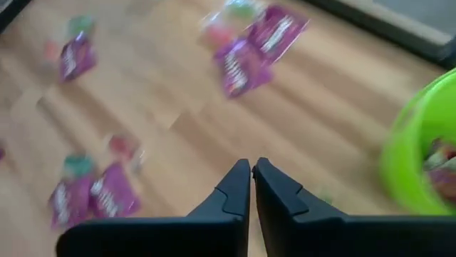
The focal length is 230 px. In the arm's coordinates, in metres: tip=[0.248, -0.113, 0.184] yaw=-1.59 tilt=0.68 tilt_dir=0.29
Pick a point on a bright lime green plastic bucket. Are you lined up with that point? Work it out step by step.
Bright lime green plastic bucket: at (415, 195)
Spot straight below the gripper: (276, 186)
Error right in the picture ~ 0.107 m
Error up in the picture ~ -0.012 m
Picture right, in the arm's axes = (cos(yaw), sin(yaw)) = (cos(-1.59), sin(-1.59)) = (-0.019, -1.000)
Picture up, in the arm's axes = (-sin(yaw), cos(yaw)) = (1.000, -0.019)
Move = error right * picture right + error up * picture up = 0.107 * (-0.019, -1.000) + (-0.012) * (1.000, -0.019) = (-0.014, -0.107) m
Goal = tip + move = (0.248, -0.113) + (-0.014, -0.107) = (0.234, -0.220) m
Distance to move = sqrt((-0.014)**2 + (-0.107)**2) = 0.108 m
Lined up (within 0.02 m)? 0.108 >= 0.02, so no
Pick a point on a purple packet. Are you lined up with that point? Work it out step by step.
Purple packet: at (244, 68)
Spot straight below the gripper: (276, 186)
Error right in the picture ~ -0.036 m
Error up in the picture ~ 0.166 m
Picture right, in the arm's axes = (cos(yaw), sin(yaw)) = (cos(-1.59), sin(-1.59)) = (-0.019, -1.000)
Picture up, in the arm's axes = (-sin(yaw), cos(yaw)) = (1.000, -0.019)
Move = error right * picture right + error up * picture up = -0.036 * (-0.019, -1.000) + 0.166 * (1.000, -0.019) = (0.167, 0.033) m
Goal = tip + move = (0.248, -0.113) + (0.167, 0.033) = (0.415, -0.080) m
Distance to move = sqrt(0.167**2 + 0.033**2) = 0.170 m
Lined up (within 0.02 m)? 0.170 >= 0.02, so no
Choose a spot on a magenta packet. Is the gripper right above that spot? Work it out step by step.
Magenta packet: at (278, 27)
Spot straight below the gripper: (276, 186)
Error right in the picture ~ 0.015 m
Error up in the picture ~ 0.225 m
Picture right, in the arm's axes = (cos(yaw), sin(yaw)) = (cos(-1.59), sin(-1.59)) = (-0.019, -1.000)
Picture up, in the arm's axes = (-sin(yaw), cos(yaw)) = (1.000, -0.019)
Move = error right * picture right + error up * picture up = 0.015 * (-0.019, -1.000) + 0.225 * (1.000, -0.019) = (0.225, -0.019) m
Goal = tip + move = (0.248, -0.113) + (0.225, -0.019) = (0.473, -0.132) m
Distance to move = sqrt(0.225**2 + (-0.019)**2) = 0.226 m
Lined up (within 0.02 m)? 0.226 >= 0.02, so no
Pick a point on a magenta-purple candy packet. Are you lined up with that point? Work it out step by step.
Magenta-purple candy packet: at (78, 59)
Spot straight below the gripper: (276, 186)
Error right in the picture ~ -0.340 m
Error up in the picture ~ 0.226 m
Picture right, in the arm's axes = (cos(yaw), sin(yaw)) = (cos(-1.59), sin(-1.59)) = (-0.019, -1.000)
Picture up, in the arm's axes = (-sin(yaw), cos(yaw)) = (1.000, -0.019)
Move = error right * picture right + error up * picture up = -0.340 * (-0.019, -1.000) + 0.226 * (1.000, -0.019) = (0.232, 0.336) m
Goal = tip + move = (0.248, -0.113) + (0.232, 0.336) = (0.480, 0.223) m
Distance to move = sqrt(0.232**2 + 0.336**2) = 0.408 m
Lined up (within 0.02 m)? 0.408 >= 0.02, so no
